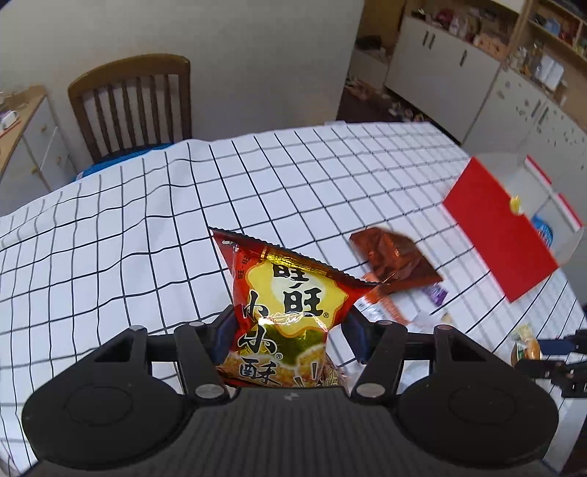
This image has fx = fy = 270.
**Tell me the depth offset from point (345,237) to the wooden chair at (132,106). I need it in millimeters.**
433 mm

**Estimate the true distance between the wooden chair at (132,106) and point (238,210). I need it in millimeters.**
796 mm

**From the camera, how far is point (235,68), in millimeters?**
882 mm

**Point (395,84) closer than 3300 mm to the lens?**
Yep

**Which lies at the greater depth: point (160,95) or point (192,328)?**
Point (160,95)

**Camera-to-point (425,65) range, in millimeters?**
1719 mm

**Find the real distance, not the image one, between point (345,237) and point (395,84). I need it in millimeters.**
2482 mm

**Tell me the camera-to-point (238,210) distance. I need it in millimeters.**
336 mm

